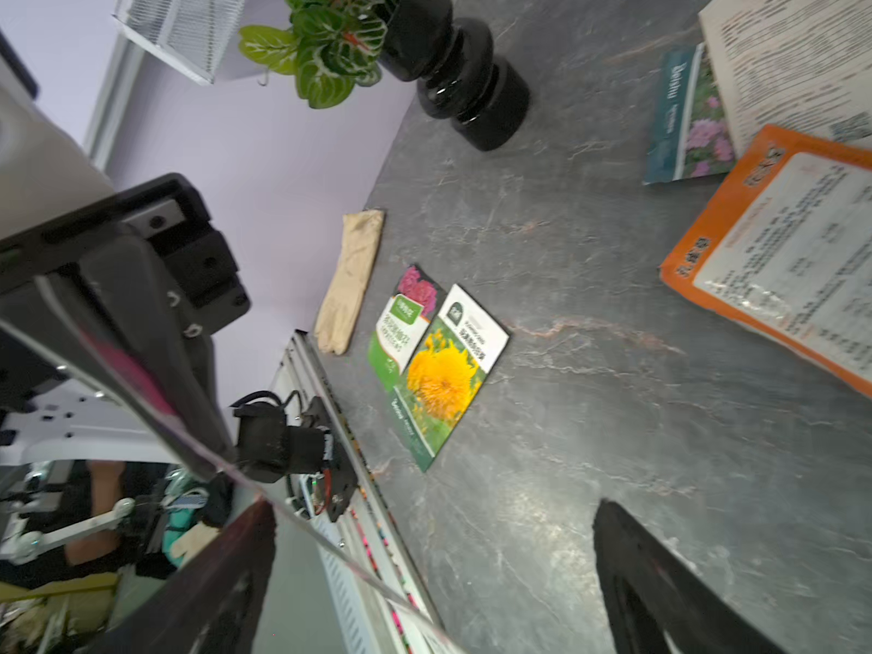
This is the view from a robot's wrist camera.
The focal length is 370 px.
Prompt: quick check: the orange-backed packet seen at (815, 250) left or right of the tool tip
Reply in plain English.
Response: For alignment with the orange-backed packet seen at (815, 250), the direction of travel is right.

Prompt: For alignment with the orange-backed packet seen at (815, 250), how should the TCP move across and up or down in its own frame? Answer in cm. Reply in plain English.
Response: To line the gripper up with the orange-backed packet seen at (815, 250) in its own frame, it should move 22.2 cm right and 2.5 cm up.

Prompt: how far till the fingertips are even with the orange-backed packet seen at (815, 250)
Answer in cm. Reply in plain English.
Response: The along-axis distance from the fingertips to the orange-backed packet seen at (815, 250) works out to 14.6 cm.

